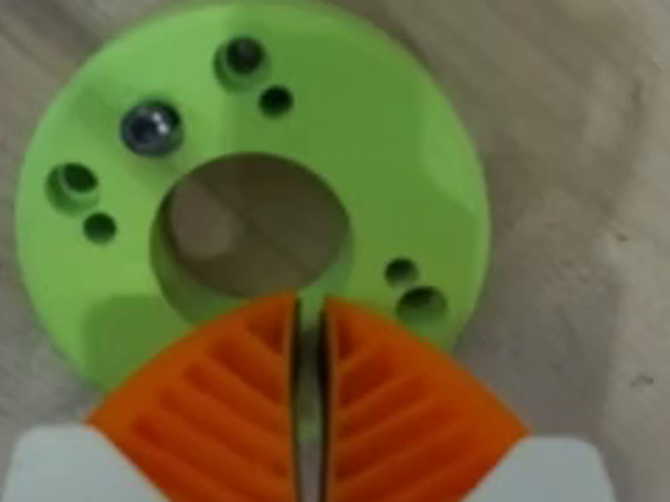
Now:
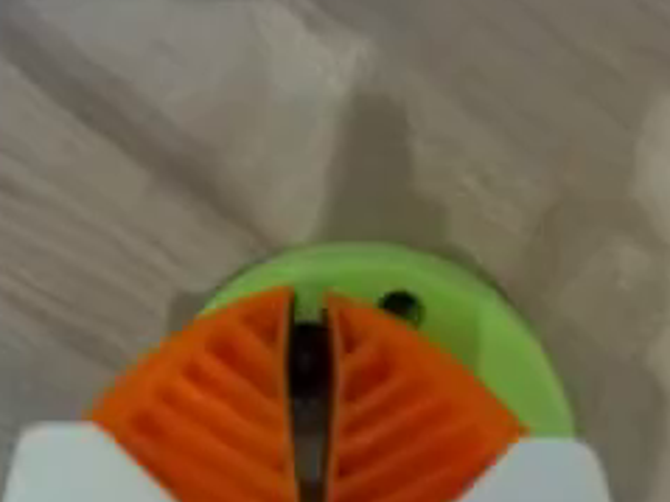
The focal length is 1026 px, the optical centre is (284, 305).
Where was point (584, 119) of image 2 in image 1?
[535, 68]
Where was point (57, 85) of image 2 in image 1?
out of view
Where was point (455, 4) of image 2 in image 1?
out of view
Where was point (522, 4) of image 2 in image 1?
out of view
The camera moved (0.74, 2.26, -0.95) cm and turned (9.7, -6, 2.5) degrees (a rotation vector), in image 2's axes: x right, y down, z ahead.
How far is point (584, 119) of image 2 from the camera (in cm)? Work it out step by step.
Match in image 1: (535, 68)
Lens distortion: small
With the camera's turn undone = (535, 68) rotated by (-9.7, 6, -2.5) degrees = (637, 228)
Disparity in y = 228 - 119 = 109 px
Pixels from centre = 228 - 305 = -77 px
Depth = (focal length * move down - pixels from centre * move ahead) / disparity = (1026 * 2.26 - (-77) * (-0.95)) / 109 = (2318.76 - 73.15) / 109 = 2245.61 / 109 = 20.6 cm
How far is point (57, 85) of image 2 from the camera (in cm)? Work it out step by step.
Match in image 1: out of view, so can't triangulate
Depth by eye ~ 21.0 cm
